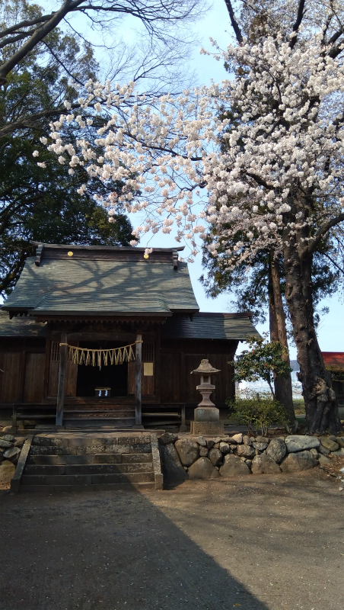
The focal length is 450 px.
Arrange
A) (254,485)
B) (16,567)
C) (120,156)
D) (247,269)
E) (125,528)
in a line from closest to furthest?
(16,567) → (125,528) → (254,485) → (120,156) → (247,269)

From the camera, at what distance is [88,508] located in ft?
25.2

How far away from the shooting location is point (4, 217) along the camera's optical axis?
67.5 ft

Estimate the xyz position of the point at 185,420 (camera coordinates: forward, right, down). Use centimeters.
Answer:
(1359, 40, 345)

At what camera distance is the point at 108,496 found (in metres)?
8.45

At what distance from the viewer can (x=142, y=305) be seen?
494 inches

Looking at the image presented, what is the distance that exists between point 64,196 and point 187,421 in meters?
11.9

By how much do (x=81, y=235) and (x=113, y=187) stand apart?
265 cm

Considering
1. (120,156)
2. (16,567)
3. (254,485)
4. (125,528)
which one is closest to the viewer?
(16,567)

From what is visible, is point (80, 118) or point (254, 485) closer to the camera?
point (254, 485)

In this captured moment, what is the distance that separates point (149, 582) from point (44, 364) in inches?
374

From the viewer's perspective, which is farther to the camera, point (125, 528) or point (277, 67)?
point (277, 67)

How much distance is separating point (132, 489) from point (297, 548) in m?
3.73

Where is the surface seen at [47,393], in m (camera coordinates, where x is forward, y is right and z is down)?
(12.96, -3.55, 2.51)

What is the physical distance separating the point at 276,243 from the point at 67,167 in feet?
34.4

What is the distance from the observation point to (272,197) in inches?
427

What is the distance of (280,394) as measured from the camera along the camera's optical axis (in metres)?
16.6

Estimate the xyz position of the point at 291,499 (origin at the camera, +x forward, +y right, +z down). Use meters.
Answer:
(8.44, 2.23, 3.60)

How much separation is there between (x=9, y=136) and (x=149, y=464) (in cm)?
1416

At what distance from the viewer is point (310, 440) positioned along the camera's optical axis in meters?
10.6

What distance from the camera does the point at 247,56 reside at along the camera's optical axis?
1184 cm

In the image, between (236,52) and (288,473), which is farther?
(236,52)

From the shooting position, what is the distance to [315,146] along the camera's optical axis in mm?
10641
